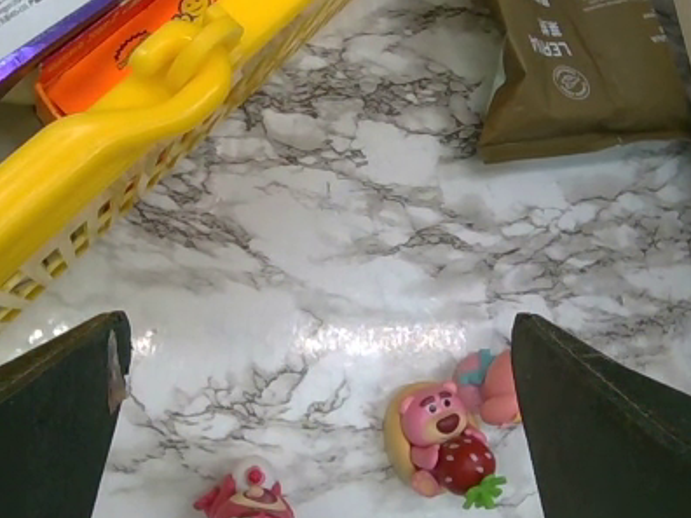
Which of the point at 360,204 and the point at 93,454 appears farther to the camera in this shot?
the point at 360,204

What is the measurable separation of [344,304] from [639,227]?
0.23 m

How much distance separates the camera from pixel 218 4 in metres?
0.16

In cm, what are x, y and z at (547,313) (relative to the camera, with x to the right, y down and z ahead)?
(13.0, 3.5, 44.1)

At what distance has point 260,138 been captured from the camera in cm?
40.7

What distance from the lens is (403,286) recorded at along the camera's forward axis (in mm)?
415

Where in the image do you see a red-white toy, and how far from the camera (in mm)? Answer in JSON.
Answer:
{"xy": [250, 515], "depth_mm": 313}

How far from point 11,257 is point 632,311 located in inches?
16.48

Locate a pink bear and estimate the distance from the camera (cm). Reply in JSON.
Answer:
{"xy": [445, 436], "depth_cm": 36.4}

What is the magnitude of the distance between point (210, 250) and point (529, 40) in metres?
0.23

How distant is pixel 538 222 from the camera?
1.488 ft

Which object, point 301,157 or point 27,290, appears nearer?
point 27,290

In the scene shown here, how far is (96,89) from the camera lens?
24.6 cm

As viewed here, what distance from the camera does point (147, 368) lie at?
0.36 meters

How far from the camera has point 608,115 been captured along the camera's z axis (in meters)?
0.43

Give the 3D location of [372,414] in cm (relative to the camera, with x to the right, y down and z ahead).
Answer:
(1.6, 8.9, 39.3)

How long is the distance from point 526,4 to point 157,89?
0.33 m

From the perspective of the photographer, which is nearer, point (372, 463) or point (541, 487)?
point (541, 487)

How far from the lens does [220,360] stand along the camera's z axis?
1.226 ft
